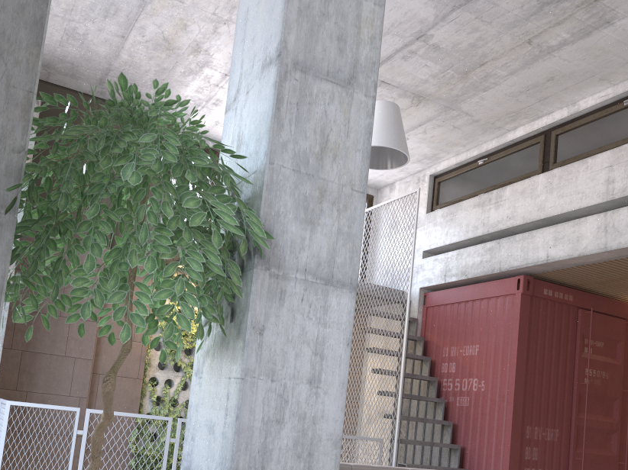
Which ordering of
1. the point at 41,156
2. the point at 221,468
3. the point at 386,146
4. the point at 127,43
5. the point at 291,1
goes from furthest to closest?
the point at 127,43
the point at 386,146
the point at 291,1
the point at 41,156
the point at 221,468

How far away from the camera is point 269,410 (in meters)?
2.14

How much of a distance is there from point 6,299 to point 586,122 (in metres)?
7.52

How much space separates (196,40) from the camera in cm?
774

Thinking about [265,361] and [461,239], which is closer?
[265,361]

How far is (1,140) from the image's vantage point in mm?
1909

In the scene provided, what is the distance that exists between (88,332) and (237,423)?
7046 millimetres

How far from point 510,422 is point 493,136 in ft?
12.4

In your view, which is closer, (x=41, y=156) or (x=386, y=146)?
(x=41, y=156)

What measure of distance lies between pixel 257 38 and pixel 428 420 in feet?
22.3

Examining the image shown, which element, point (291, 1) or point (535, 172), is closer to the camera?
point (291, 1)

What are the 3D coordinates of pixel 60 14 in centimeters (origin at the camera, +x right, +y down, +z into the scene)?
(-270, -232, 749)

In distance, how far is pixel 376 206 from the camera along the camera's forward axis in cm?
966

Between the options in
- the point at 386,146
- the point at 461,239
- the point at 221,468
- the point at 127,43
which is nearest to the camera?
the point at 221,468

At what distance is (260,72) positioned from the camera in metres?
2.55

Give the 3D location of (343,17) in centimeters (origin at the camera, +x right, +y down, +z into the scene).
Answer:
(10, -77, 259)

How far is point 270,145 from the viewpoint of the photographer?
2.34m

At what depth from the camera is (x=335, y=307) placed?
2.34m

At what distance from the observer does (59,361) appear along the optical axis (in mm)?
8300

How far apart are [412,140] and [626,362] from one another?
166 inches

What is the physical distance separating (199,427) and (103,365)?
6839 mm

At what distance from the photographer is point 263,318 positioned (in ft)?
7.20

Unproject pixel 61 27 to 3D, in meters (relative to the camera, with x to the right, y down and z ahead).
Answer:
(-2.79, -2.26, 7.75)
